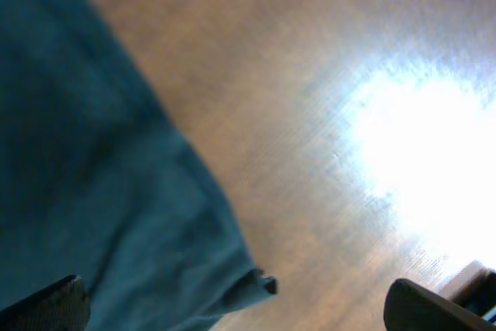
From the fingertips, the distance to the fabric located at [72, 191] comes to 145 millimetres.
